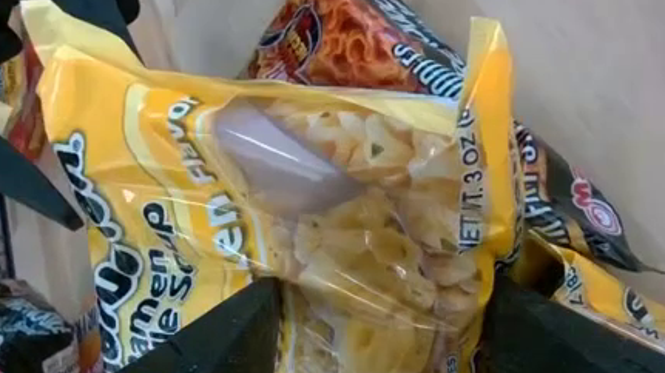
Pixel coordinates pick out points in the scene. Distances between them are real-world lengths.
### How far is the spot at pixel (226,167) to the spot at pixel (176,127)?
1.4 cm.

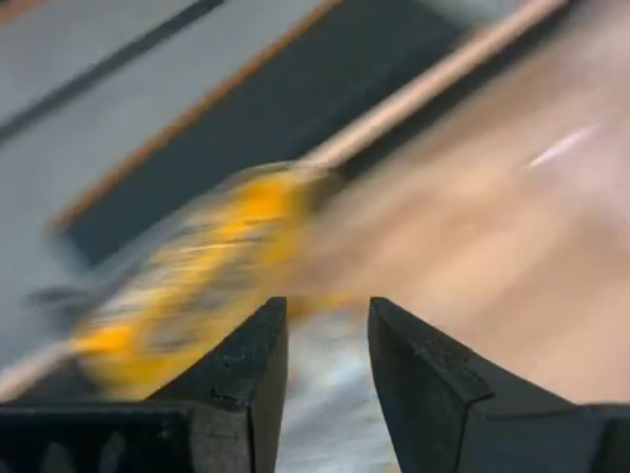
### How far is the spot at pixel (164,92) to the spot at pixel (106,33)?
37.0 cm.

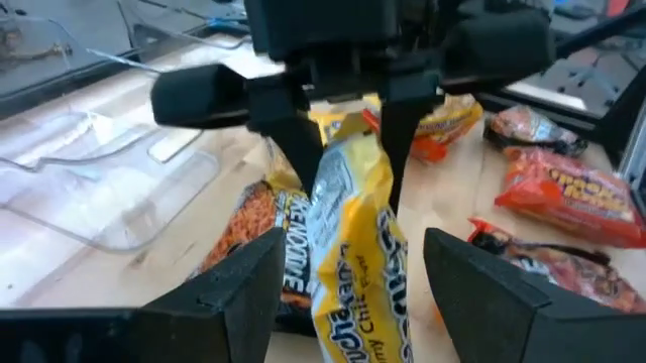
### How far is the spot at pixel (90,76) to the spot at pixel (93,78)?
0.8 cm.

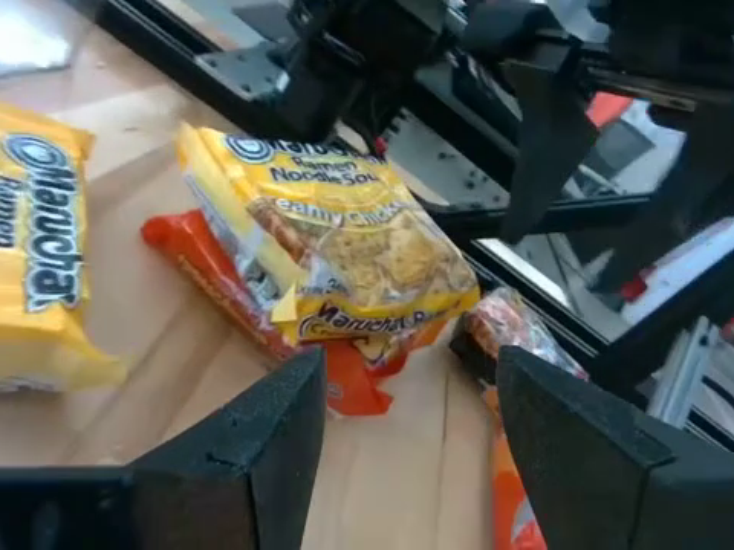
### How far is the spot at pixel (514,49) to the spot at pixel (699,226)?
11.1 cm.

